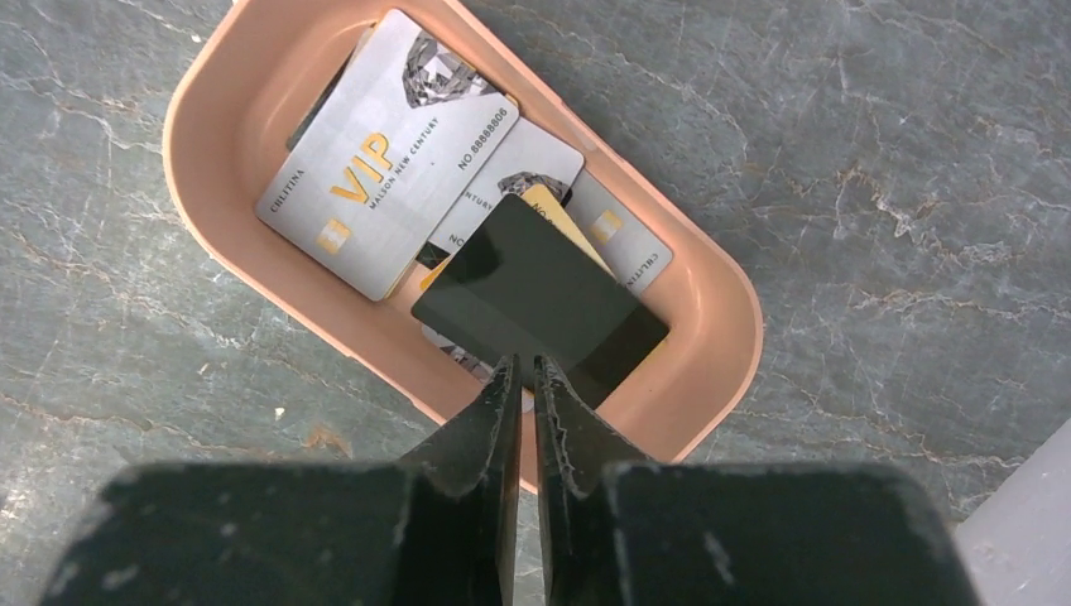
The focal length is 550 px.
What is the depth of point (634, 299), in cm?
20.2
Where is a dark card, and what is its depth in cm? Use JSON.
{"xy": [522, 297], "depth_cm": 19.8}
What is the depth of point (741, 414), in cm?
23.0
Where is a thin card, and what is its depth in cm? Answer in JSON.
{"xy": [414, 120], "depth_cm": 18.5}
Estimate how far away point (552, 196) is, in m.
0.193
